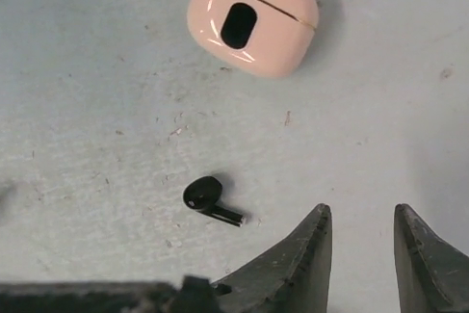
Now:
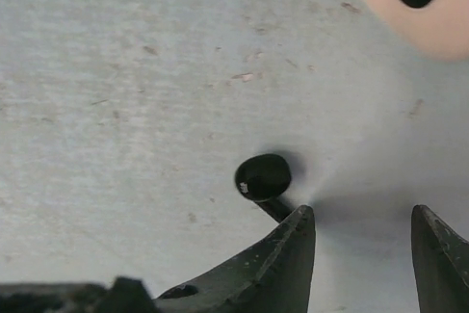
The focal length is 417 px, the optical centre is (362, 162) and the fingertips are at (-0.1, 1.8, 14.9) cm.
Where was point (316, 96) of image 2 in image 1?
[223, 130]
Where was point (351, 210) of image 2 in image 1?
[273, 205]
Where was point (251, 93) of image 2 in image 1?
[184, 141]
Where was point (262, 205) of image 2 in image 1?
[212, 214]
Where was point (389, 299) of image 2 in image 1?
[347, 282]
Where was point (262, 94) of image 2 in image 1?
[190, 139]
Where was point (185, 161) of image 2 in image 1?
[155, 201]
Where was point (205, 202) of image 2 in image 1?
[174, 228]
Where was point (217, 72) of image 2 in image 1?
[160, 134]
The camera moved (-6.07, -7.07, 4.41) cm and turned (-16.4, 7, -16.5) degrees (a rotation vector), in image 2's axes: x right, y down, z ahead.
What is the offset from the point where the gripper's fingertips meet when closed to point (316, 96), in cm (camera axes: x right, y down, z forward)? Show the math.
Same point in image 1: (223, 130)
Lens distortion: small
Without the rotation = (223, 130) rotated by (16.4, -7, 16.5) degrees = (185, -53)
Disparity in y = -53 - 96 = -149 px
Pixels from centre = -53 - 162 = -215 px
Depth = (focal length × move down - pixels from centre × move ahead) / disparity = (417 × (-7.07) - (-215) × 4.41) / (-149) = (-2948.19 - (-948.15)) / (-149) = -2000.04 / (-149) = 13.4 cm
Right of the camera = (x - centre x) × depth / focal length = (316 - 362) × 13.4 / 417 = -1.5 cm
Down from the camera = (y - centre y) × depth / focal length = (96 - 162) × 13.4 / 417 = -2.1 cm
Offset = (right, down, depth) - fingertips = (-1.5, -2.1, 13.4) - (-0.1, 1.8, 14.9) = (-1.4, -3.9, -1.5) cm
If I closed now, would that point be between the fingertips? no
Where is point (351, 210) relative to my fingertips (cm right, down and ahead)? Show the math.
Same point in image 1: (273, 205)
Lens distortion: small
Without the rotation = (273, 205) rotated by (16.4, -7, 16.5) degrees = (224, 49)
Disparity in y = 49 - 210 = -161 px
Pixels from centre = 49 - 162 = -113 px
Depth = (focal length × move down - pixels from centre × move ahead) / disparity = (417 × (-7.07) - (-113) × 4.41) / (-161) = (-2948.19 - (-498.33)) / (-161) = -2449.86 / (-161) = 15.2 cm
Right of the camera = (x - centre x) × depth / focal length = (351 - 362) × 15.2 / 417 = -0.4 cm
Down from the camera = (y - centre y) × depth / focal length = (210 - 162) × 15.2 / 417 = 1.7 cm
Offset = (right, down, depth) - fingertips = (-0.4, 1.7, 15.2) - (-0.1, 1.8, 14.9) = (-0.3, -0.1, 0.3) cm
If I closed now, would that point be between the fingertips? yes
